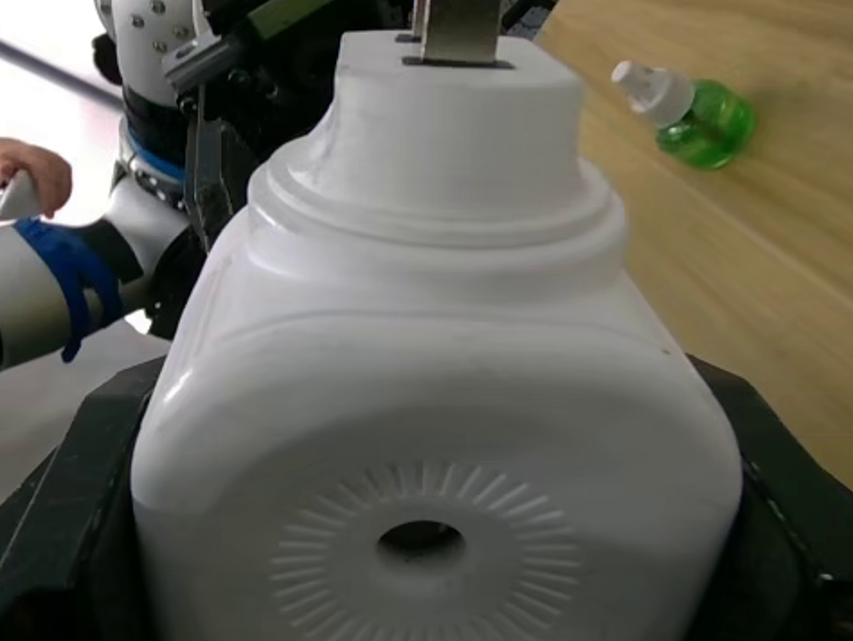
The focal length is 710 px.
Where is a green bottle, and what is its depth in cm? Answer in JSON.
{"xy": [702, 121], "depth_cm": 37.7}
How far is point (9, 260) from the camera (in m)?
0.317
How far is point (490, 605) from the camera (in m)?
0.071
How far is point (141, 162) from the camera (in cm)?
31.7
